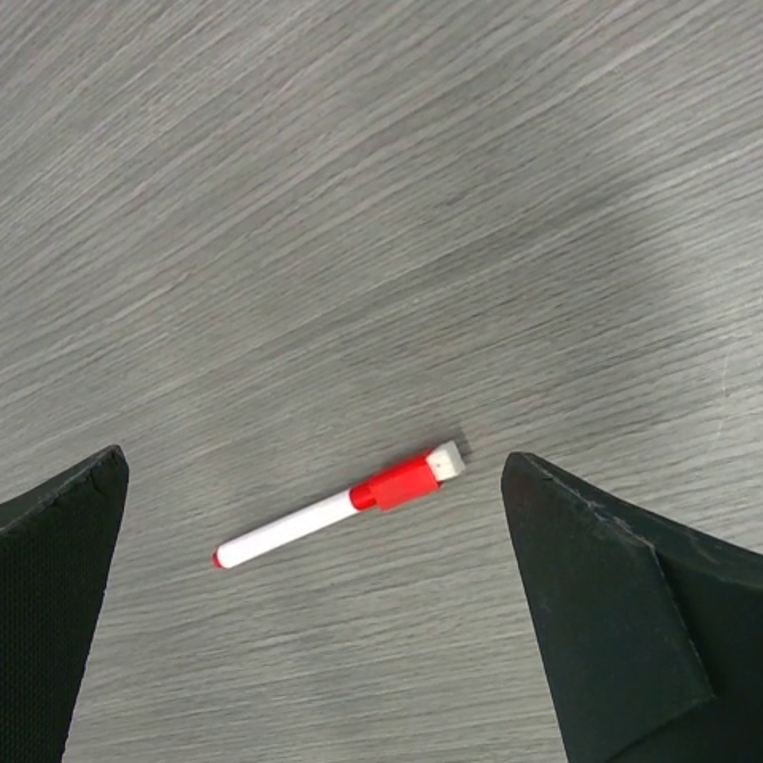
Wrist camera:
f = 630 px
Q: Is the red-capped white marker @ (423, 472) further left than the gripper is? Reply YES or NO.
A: NO
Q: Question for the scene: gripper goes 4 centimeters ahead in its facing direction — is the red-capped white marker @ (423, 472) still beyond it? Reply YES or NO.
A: NO
